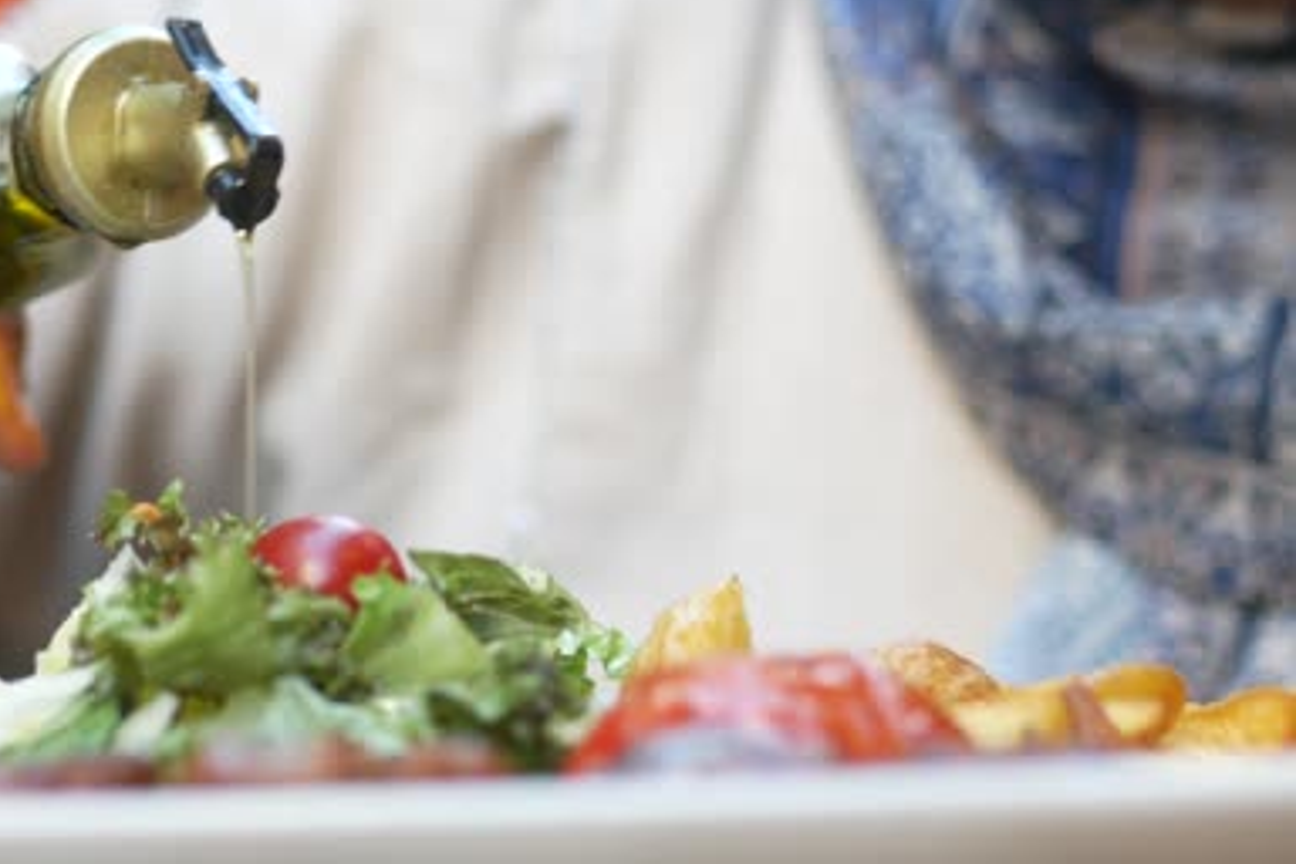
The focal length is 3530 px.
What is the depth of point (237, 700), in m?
0.424
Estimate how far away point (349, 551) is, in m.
0.461
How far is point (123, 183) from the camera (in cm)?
53.4
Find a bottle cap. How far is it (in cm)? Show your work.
Position in the image: (119, 136)
Edge pixels: (96, 35), (146, 241)
Size in the image = sqrt((146 - 96)**2 + (241 - 35)**2) = 212 px
True size ~ 3.2 cm
Distance from the camera = focal length * true size / size in the image = 3530 * 3.2 / 212 = 53.3 cm
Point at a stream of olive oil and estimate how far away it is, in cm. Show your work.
Position in the image: (251, 376)
Edge pixels: (248, 234), (251, 518)
Size in the image = sqrt((251 - 248)**2 + (518 - 234)**2) = 284 px
True size ~ 4.3 cm
Distance from the camera = focal length * true size / size in the image = 3530 * 4.3 / 284 = 53.4 cm
